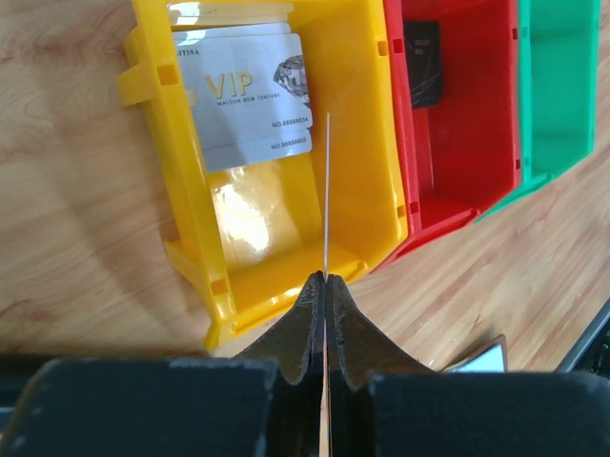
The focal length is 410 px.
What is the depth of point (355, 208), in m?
0.26
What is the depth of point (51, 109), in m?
0.20
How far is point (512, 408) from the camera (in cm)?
3.1
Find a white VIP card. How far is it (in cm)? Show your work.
Pixel: (245, 80)
Opposite edges: (236, 36), (256, 138)
Size in the image = sqrt((256 - 236)^2 + (138 - 36)^2) = 104 px
Real size ≈ 5.4 cm
Distance = focal length * real size / size in the image = 410 * 5.4 / 104 = 21.3 cm
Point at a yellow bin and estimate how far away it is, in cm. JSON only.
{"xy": [245, 252], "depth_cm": 26.8}
